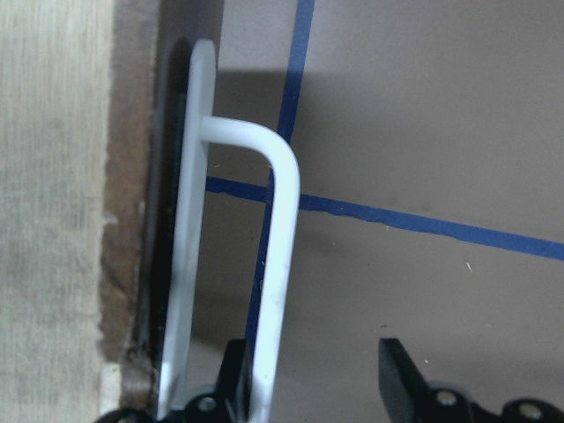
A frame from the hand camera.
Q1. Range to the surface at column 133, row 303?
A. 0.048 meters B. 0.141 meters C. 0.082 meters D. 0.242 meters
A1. B. 0.141 meters

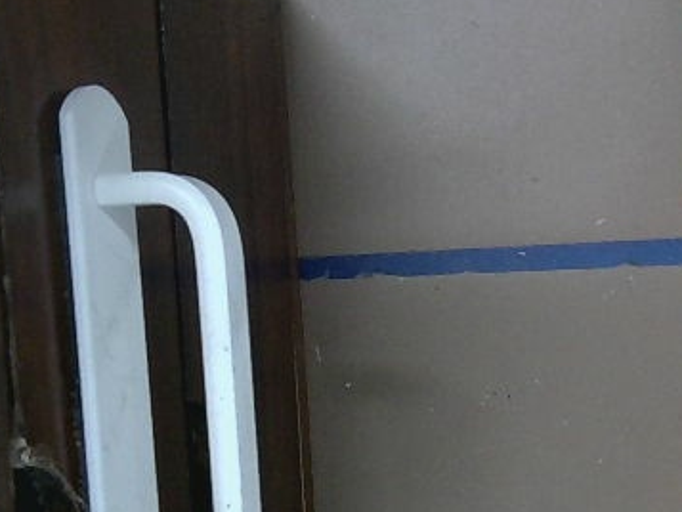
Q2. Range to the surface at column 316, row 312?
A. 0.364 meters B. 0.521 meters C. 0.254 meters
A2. A. 0.364 meters

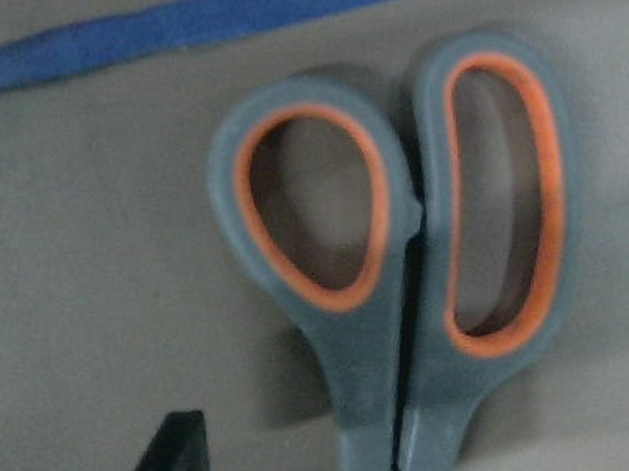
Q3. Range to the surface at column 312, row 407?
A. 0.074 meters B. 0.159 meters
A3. B. 0.159 meters

